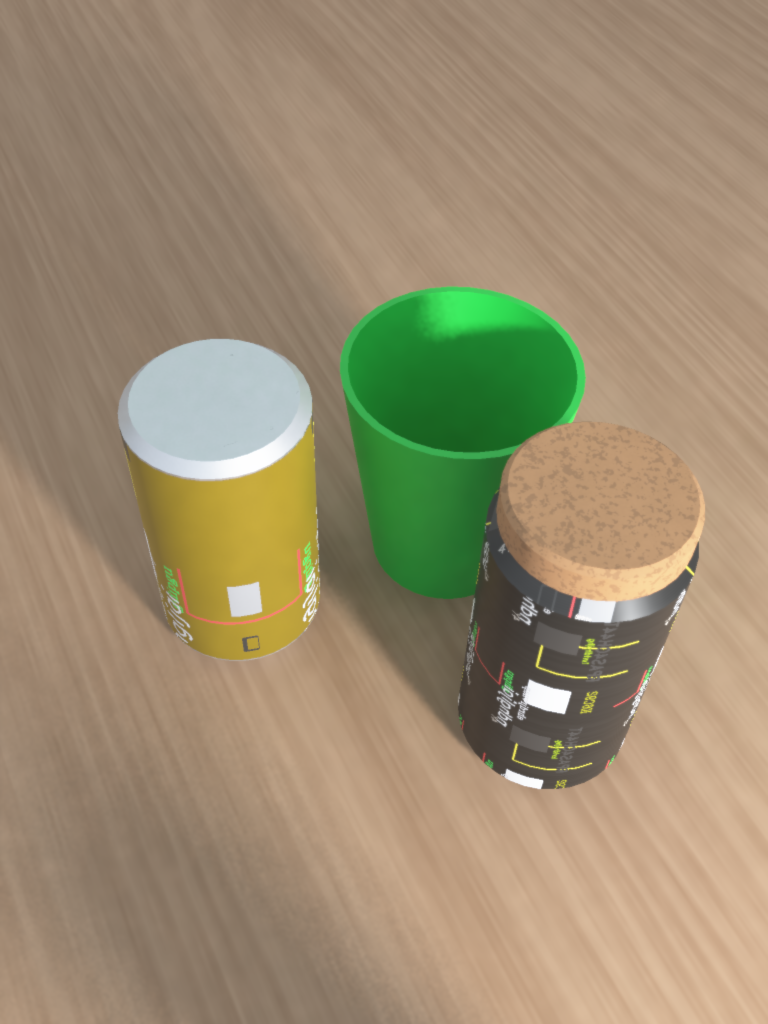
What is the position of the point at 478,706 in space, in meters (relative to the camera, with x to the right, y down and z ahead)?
(0.034, 0.070, 0.394)

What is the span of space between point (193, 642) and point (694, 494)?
0.697ft

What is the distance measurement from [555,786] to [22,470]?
0.280m

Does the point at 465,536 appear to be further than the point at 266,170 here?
No

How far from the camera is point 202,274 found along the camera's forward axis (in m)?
0.598

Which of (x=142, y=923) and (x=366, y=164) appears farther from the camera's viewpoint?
(x=366, y=164)

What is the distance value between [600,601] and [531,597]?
0.79 inches

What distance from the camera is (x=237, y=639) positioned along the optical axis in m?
0.429

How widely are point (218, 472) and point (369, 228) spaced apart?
0.315 metres

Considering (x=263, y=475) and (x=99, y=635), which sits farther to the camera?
(x=99, y=635)

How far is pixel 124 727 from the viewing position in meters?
0.427

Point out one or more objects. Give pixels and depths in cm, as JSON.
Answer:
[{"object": "can", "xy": [226, 494], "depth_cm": 36.0}, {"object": "jar", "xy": [575, 598], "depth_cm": 31.9}]

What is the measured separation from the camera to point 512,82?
0.727 m

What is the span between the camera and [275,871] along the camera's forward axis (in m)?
0.393

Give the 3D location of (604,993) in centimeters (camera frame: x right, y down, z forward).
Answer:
(7.5, 16.3, 37.0)

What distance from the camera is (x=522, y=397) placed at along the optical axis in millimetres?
451

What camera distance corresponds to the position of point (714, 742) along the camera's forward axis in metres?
0.429

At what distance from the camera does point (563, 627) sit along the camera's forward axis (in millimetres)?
325
